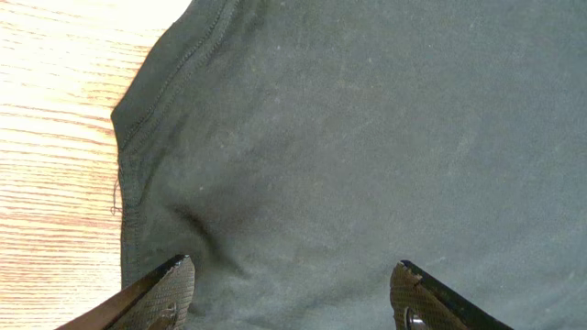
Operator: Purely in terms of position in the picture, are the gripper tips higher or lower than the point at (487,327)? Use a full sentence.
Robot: The gripper tips are higher in the picture.
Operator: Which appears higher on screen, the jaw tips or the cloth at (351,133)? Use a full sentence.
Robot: In the image, the cloth at (351,133) appears higher than the jaw tips.
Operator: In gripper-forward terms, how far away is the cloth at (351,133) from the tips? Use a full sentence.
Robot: Looking down the gripper's axis, the fingertips are behind the cloth by 141 mm.
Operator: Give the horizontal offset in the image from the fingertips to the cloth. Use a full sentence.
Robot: The left-right offset of the cloth with respect to the end effector is 43 mm right.
